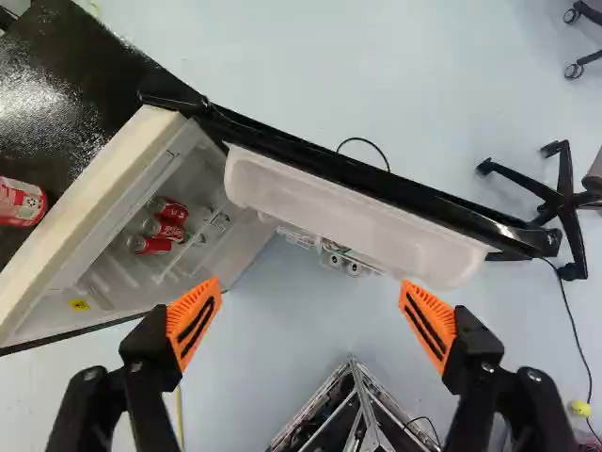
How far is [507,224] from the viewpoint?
254mm

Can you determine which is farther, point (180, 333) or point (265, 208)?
point (265, 208)

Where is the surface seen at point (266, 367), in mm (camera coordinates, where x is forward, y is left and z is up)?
(1000, 191, -588)

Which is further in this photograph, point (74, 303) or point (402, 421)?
point (402, 421)

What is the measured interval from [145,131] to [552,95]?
70.50 inches

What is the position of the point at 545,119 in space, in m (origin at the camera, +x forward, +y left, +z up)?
(1.096, -1.195, 0.593)

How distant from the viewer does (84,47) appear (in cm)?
32.3

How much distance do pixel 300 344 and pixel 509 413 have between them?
1.004m

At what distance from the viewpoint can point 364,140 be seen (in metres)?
1.132

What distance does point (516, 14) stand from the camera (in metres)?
1.179

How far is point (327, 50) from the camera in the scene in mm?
1208

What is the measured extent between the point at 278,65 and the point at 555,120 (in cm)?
146.3

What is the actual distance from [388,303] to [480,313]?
1.344 feet

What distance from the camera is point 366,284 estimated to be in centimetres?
103.7

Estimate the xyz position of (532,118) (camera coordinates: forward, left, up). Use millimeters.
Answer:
(1099, -1129, 596)

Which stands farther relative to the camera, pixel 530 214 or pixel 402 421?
pixel 530 214

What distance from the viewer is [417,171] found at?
1.097 meters

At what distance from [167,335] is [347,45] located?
156.1cm

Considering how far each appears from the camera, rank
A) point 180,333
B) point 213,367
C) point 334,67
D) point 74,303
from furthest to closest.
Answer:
1. point 334,67
2. point 213,367
3. point 74,303
4. point 180,333

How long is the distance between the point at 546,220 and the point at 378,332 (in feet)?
2.779

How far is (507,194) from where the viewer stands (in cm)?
106.0

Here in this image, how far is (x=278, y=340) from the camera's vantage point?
101.5 cm

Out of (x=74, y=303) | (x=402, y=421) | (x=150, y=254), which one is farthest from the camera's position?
(x=402, y=421)
